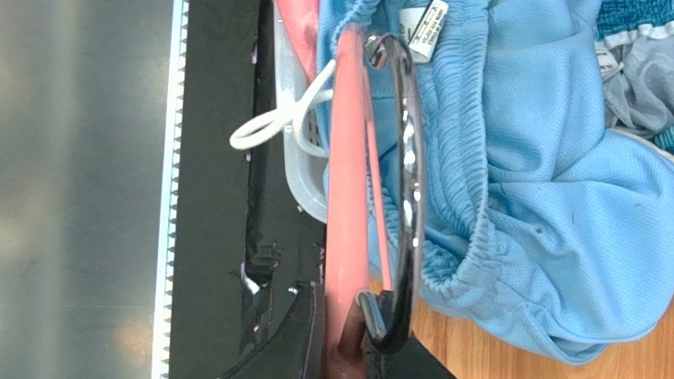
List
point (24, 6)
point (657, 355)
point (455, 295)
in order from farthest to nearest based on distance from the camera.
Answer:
1. point (24, 6)
2. point (657, 355)
3. point (455, 295)

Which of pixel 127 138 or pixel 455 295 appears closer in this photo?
pixel 455 295

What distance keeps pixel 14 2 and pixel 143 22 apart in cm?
10.6

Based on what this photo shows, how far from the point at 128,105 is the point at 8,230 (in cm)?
13.6

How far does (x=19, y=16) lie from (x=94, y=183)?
14.7 cm

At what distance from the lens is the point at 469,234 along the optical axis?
0.933 feet

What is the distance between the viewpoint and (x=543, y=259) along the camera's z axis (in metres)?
0.29

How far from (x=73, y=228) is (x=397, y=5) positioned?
30.2cm

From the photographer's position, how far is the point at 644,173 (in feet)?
0.96

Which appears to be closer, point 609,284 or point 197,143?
point 609,284

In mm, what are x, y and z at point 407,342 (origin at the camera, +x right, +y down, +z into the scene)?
(12, 26, 100)

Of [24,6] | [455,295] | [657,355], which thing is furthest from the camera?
[24,6]

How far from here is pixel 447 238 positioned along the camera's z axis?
299 mm

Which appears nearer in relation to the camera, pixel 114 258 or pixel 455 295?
pixel 455 295

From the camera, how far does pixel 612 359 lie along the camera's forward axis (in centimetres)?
44.1

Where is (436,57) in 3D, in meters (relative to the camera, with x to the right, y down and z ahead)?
(0.052, -0.068, 0.313)

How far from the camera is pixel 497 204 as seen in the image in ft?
0.97

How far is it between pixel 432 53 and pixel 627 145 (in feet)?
0.36

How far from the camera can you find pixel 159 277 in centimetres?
45.6

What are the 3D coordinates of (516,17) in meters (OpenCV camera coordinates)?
(0.098, -0.093, 0.329)

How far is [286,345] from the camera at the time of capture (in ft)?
0.33

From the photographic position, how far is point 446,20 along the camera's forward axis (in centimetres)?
31.6
